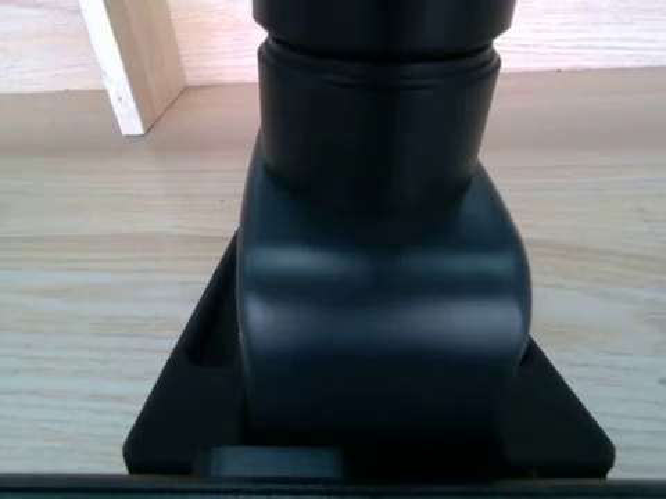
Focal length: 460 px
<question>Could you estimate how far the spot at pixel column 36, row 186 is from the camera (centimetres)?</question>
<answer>26.7 cm</answer>
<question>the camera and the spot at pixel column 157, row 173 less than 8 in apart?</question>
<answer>no</answer>
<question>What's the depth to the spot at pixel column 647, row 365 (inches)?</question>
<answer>6.2 in</answer>
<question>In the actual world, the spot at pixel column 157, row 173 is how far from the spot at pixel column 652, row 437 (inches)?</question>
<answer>10.4 in</answer>
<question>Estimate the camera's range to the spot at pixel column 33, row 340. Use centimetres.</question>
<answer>17.4 cm</answer>
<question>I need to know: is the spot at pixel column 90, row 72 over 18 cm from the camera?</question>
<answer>yes</answer>
